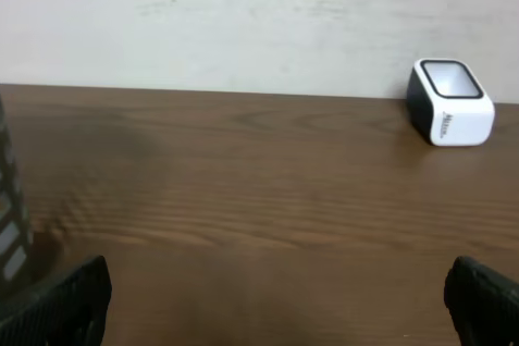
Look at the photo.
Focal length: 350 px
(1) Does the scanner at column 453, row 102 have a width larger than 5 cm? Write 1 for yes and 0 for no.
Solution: 1
